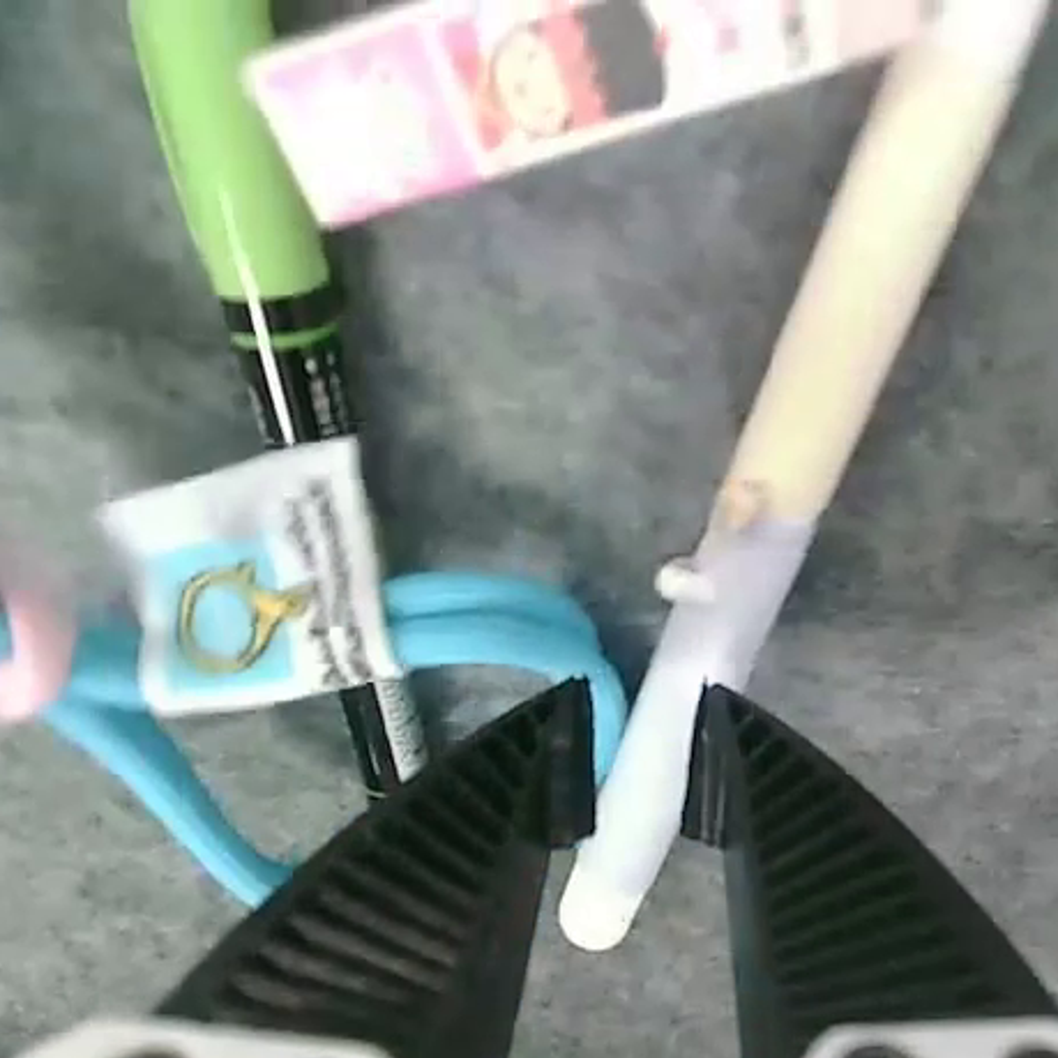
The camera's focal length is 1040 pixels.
| the white tag seen at (254, 563) width estimate (cm) | 3.0 |
| the blue strap seen at (448, 616) range from camera (cm) | 13.2 |
| the white tag seen at (254, 563) → the blue strap seen at (448, 616) length (cm) | 2.4 |
| range the cream pen seen at (946, 97) to the green marker seen at (250, 220) (cm) | 7.0 |
